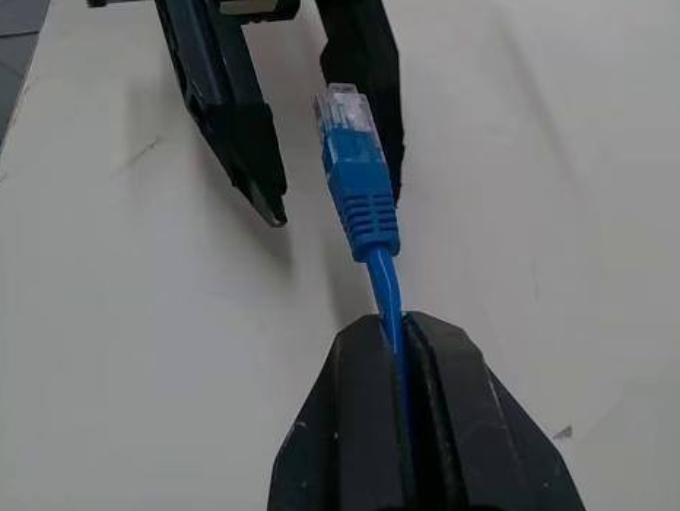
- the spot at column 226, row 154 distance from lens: 148 millimetres
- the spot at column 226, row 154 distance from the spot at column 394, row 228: 55 millimetres
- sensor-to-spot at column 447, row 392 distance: 70 millimetres
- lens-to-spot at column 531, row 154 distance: 215 millimetres
